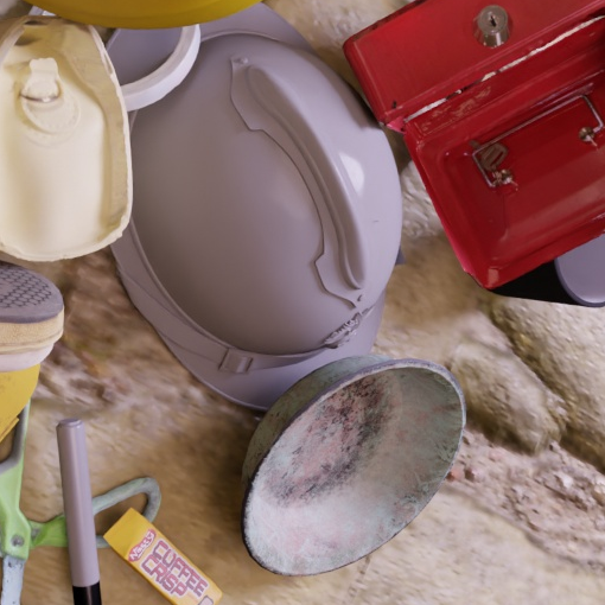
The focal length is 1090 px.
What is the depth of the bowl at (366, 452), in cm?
65.0
